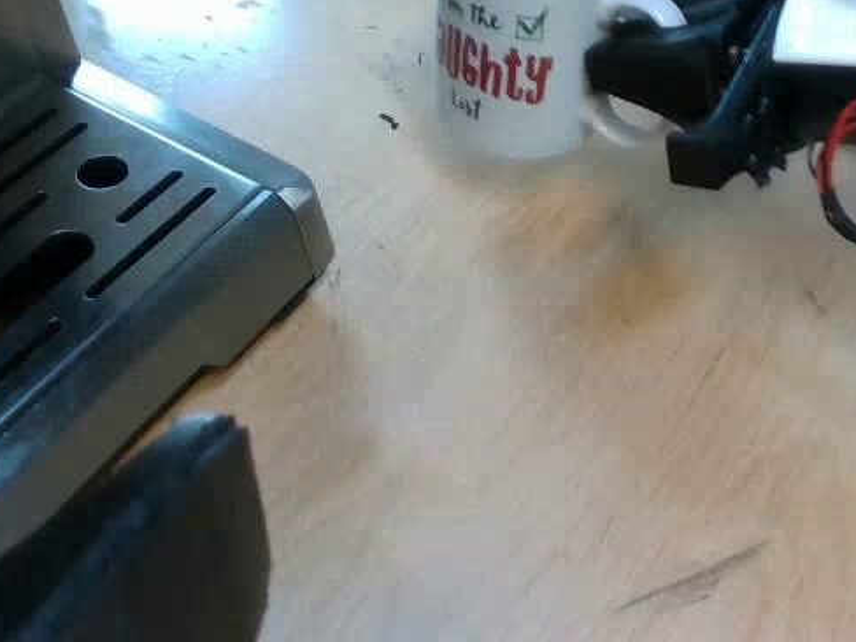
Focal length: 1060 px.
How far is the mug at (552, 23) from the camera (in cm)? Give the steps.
Physical size ≈ 10.7 cm
Opposite edges: (437, 23), (684, 23)
Size in pixels = 684 - 437 = 247 px
Distance from the camera = focal length * physical size / size in pixels = 1060 * 10.7 / 247 = 45.9 cm
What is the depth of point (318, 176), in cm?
50.8
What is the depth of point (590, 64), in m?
0.451
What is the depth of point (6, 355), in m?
0.351
